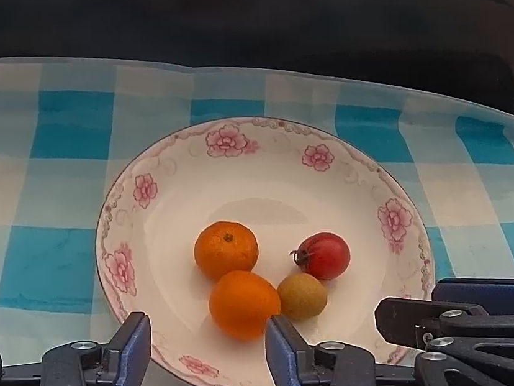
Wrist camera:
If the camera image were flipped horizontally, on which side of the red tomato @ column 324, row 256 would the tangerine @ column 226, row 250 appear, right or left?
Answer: right
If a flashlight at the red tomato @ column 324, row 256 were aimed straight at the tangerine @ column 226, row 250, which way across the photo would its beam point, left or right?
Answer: left
